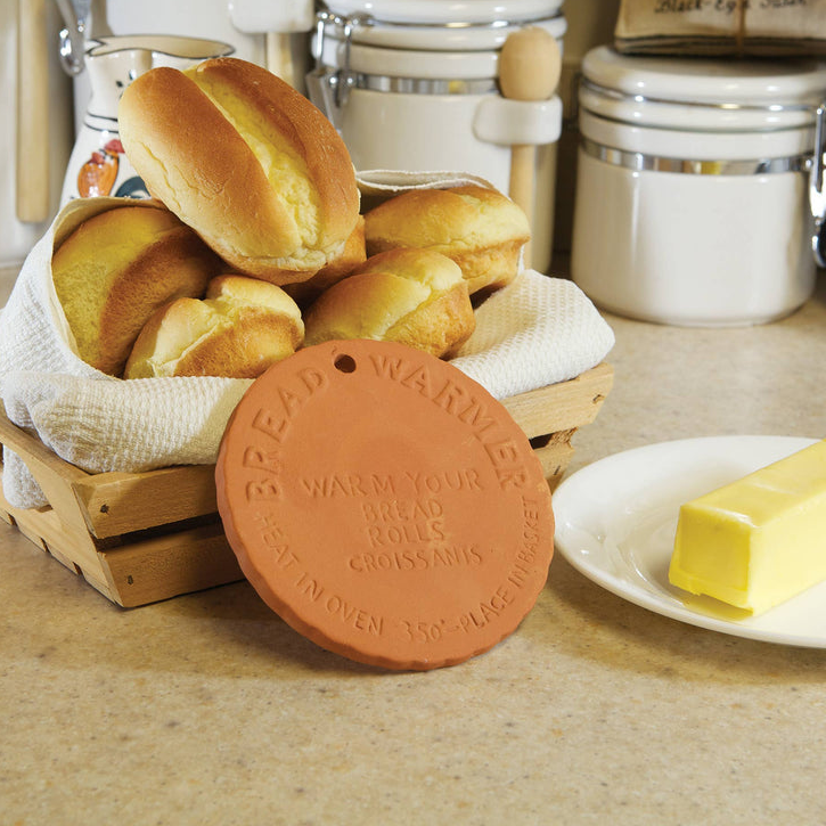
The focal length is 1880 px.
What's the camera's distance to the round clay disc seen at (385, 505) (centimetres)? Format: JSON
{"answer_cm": 66.5}
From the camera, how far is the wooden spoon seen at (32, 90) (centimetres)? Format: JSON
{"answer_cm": 103.4}
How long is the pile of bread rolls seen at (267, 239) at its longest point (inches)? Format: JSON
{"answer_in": 6.5}
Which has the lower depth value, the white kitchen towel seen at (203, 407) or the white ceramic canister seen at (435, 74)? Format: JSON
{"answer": "white kitchen towel"}
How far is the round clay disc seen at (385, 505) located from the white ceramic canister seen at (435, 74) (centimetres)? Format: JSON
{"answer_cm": 37.7}
